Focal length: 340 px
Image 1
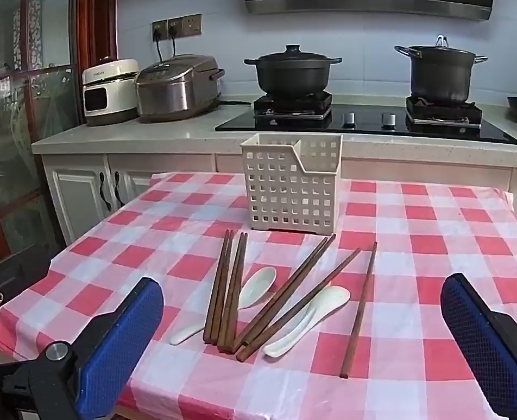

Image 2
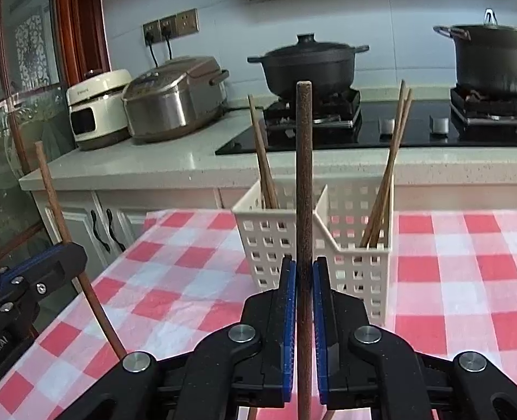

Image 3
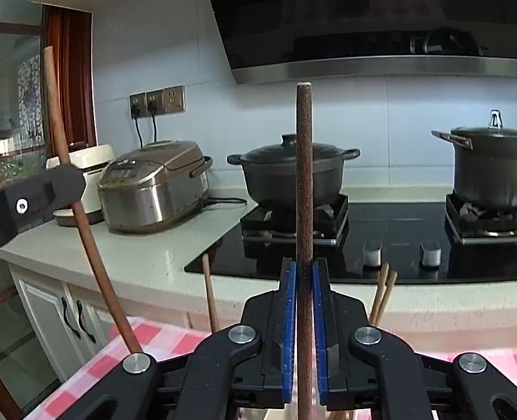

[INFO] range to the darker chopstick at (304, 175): 0.116 metres
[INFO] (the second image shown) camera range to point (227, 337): 0.081 metres
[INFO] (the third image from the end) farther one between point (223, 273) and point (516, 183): Point (516, 183)
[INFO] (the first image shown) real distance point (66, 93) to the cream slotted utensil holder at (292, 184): 1.567 metres
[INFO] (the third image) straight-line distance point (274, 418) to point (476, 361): 0.249 metres
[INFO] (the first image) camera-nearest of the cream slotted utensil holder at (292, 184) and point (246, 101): The cream slotted utensil holder at (292, 184)
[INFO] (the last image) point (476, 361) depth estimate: 0.062 metres
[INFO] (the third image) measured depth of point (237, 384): 0.070 metres
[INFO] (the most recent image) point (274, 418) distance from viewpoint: 0.257 metres
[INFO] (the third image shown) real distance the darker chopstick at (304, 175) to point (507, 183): 0.621 metres
